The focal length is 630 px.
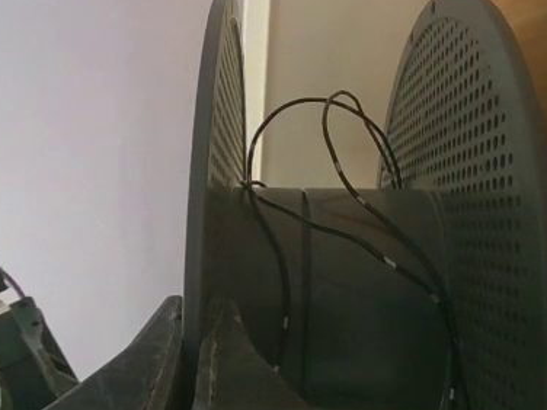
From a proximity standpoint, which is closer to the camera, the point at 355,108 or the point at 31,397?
the point at 355,108

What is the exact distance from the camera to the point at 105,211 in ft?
2.954

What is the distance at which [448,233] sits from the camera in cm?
19.1

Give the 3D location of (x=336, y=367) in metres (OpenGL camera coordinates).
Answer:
(0.017, -0.045, -0.175)

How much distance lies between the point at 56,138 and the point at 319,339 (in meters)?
0.789

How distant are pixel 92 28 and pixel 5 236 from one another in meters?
0.326

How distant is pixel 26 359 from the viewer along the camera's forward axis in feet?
1.629

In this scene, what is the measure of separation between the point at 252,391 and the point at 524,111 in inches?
3.62

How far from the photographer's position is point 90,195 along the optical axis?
2.938 ft

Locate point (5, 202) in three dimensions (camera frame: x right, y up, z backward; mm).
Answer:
(-391, 4, -878)

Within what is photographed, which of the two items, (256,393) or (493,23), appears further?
(493,23)

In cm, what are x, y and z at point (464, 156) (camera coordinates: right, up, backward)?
(5.2, 1.3, -17.9)

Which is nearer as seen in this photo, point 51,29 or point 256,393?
point 256,393

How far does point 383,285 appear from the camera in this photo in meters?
0.183

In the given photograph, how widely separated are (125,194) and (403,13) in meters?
0.670

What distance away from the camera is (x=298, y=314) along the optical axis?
176 mm

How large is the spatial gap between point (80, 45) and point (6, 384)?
0.547 meters

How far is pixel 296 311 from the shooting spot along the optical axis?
17.6cm

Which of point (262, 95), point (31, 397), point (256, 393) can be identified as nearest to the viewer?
point (256, 393)

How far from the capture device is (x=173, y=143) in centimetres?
90.7

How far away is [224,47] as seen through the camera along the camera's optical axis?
163 millimetres

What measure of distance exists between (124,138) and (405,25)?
0.659 meters

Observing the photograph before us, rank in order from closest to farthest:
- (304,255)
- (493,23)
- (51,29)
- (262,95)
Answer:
(493,23) < (304,255) < (262,95) < (51,29)
